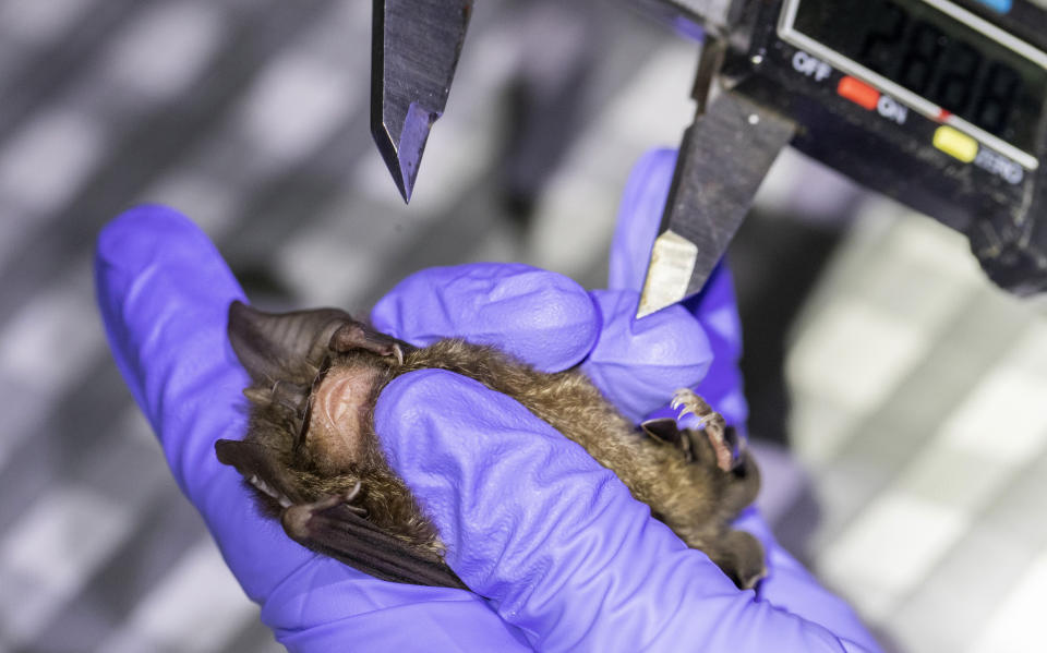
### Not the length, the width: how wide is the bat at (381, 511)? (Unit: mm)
The span of the bat at (381, 511) from edge to edge is 26 mm.

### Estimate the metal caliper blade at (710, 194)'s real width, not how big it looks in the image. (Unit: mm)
Width-wise, the metal caliper blade at (710, 194) comes in at 9 mm.

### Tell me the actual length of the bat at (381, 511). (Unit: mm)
In real life, the bat at (381, 511) is about 56 mm long.

